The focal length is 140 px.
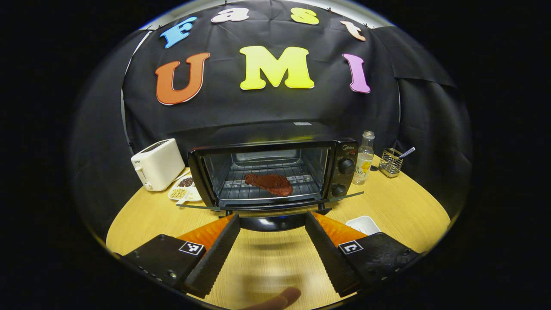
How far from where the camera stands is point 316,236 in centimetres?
10.2

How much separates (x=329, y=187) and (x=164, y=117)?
769 millimetres

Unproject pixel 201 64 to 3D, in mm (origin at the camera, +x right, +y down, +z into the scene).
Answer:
(-344, -504, 434)

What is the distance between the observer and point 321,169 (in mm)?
289

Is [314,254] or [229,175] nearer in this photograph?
[314,254]

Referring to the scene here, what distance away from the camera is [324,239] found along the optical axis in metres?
0.084

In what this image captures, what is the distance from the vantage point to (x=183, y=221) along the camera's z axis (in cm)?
26.8

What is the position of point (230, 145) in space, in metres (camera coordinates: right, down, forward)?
(-0.074, -0.024, 0.230)

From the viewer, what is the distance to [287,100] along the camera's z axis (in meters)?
0.578

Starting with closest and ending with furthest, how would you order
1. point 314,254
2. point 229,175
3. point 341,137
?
point 314,254 → point 341,137 → point 229,175

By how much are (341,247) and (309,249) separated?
0.201 meters

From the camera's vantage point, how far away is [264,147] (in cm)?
23.3

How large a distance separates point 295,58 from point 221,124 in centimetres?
51.7

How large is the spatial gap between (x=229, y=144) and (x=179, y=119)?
20.00 inches

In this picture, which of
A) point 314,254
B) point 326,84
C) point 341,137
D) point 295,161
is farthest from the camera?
point 326,84

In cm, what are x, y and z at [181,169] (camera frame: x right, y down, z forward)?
(-41.0, 5.7, 50.8)

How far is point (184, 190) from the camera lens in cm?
37.9

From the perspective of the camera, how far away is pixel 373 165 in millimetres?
490

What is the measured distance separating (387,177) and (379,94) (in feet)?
1.892

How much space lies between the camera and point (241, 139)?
0.264 m

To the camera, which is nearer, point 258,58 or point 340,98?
point 258,58

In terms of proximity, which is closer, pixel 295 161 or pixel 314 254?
pixel 314 254

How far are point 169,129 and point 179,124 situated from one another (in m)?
0.066
